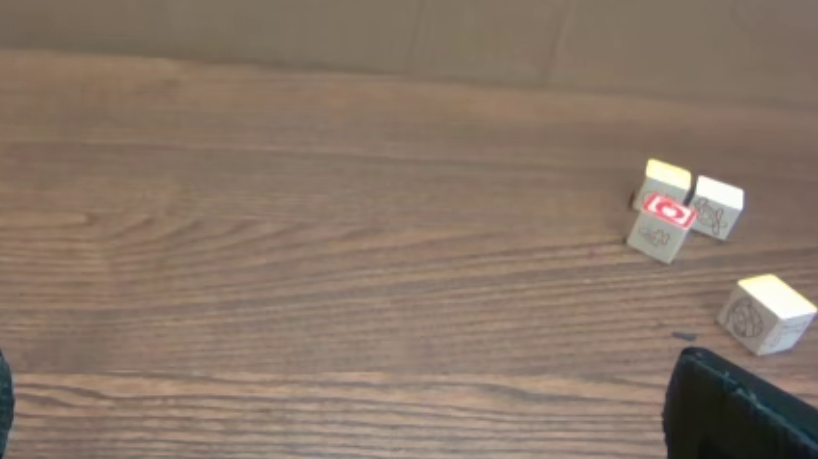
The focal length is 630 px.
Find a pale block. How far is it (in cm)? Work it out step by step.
Pixel: (716, 197)
Edges: (706, 232), (724, 183)
Size in pixels = √((724 - 706)² + (232 - 183)²) = 52 px
Physical size ≈ 3.8 cm
Depth = focal length × physical size / size in pixels = 630 × 3.8 / 52 = 46.0 cm
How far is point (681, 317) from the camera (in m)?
0.37
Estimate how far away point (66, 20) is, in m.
0.59
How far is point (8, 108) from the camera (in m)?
0.48
